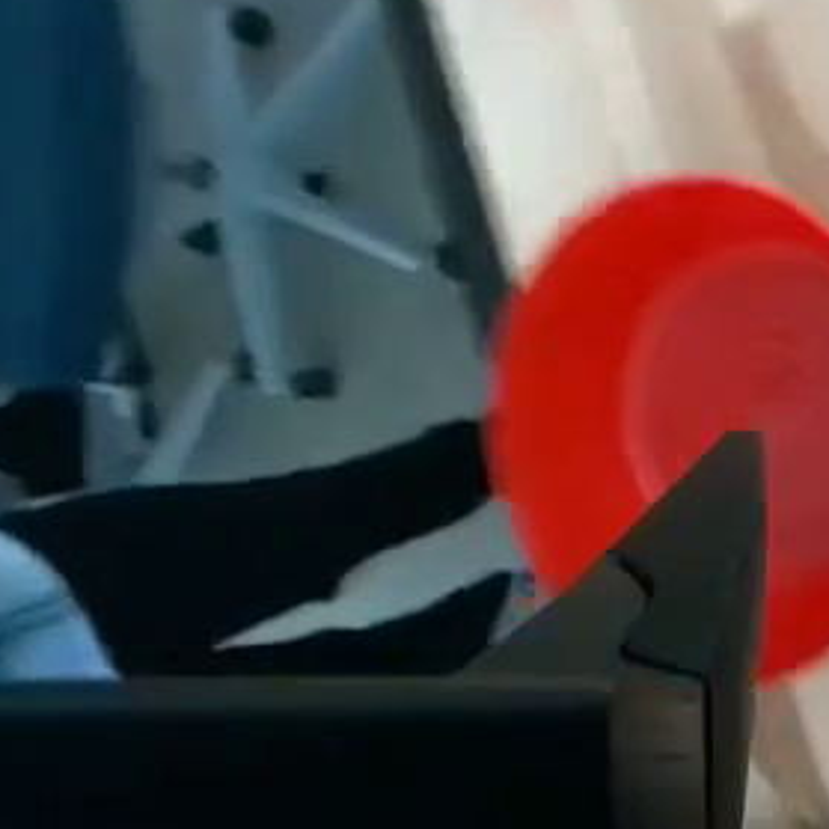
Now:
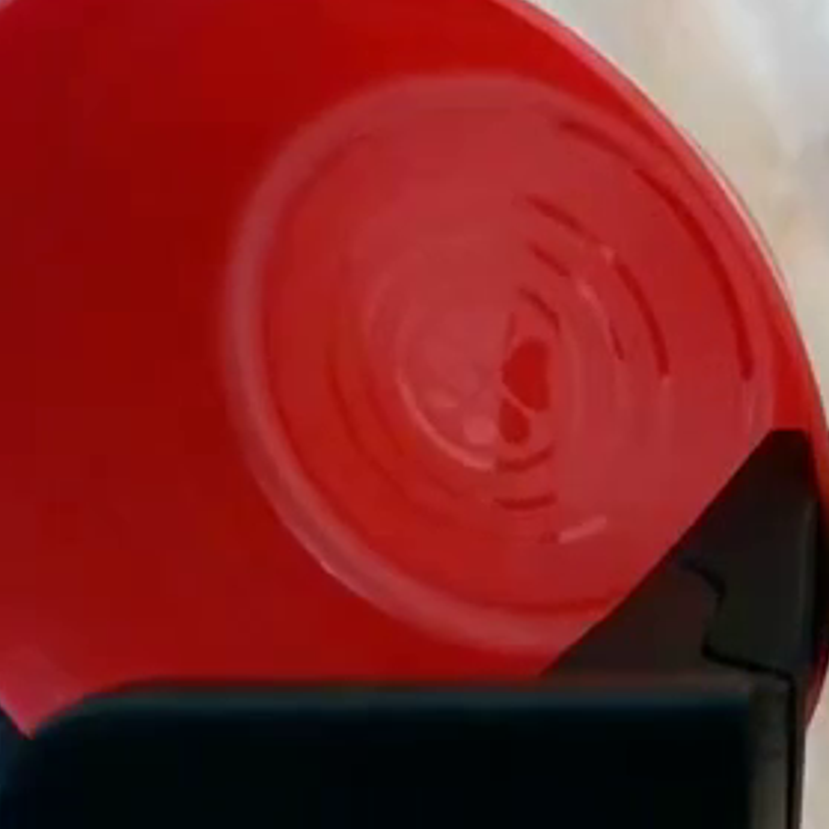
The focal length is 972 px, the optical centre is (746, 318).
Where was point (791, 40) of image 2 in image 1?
out of view
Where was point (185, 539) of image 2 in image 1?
out of view
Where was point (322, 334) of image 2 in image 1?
out of view
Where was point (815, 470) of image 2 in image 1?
on the gripper
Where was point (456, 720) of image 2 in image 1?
on the gripper
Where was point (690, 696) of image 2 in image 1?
on the gripper
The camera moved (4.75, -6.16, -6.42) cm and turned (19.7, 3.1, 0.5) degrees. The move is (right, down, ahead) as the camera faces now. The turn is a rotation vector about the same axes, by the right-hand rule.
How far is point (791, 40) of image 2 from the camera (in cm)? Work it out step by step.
Same point in image 1: out of view, so can't triangulate
Depth ≈ 34.6 cm
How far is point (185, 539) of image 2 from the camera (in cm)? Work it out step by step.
Same point in image 1: out of view, so can't triangulate
Depth ≈ 13.8 cm
